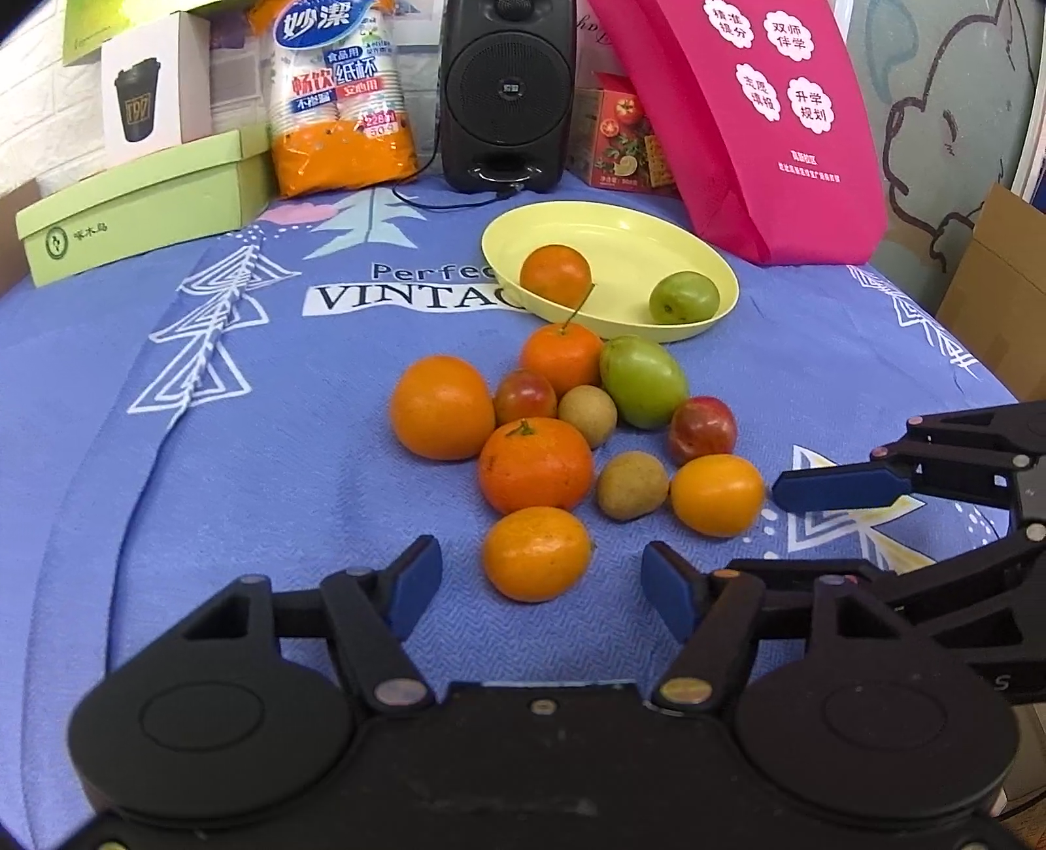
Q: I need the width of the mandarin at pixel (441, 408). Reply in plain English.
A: About 1.6 in.
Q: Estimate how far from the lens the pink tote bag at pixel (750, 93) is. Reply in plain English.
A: Roughly 14.4 in from the viewpoint.
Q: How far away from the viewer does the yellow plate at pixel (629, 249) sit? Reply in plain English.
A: Estimated at 14.7 in.
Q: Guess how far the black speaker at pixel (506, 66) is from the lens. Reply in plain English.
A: Somewhere near 13.9 in.
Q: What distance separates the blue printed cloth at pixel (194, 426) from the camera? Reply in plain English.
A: 7.5 in from the camera.
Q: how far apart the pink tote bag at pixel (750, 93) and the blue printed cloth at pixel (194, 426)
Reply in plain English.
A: Straight line: 21.0 in.
